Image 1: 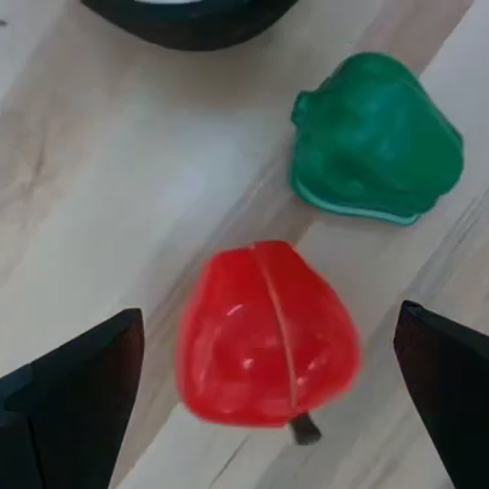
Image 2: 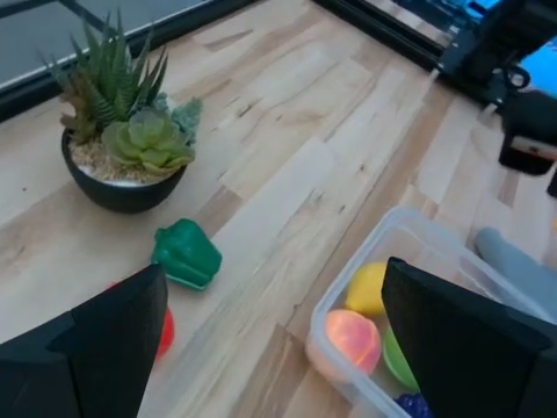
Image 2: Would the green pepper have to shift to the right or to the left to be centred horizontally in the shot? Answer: right
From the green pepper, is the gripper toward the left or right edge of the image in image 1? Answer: left
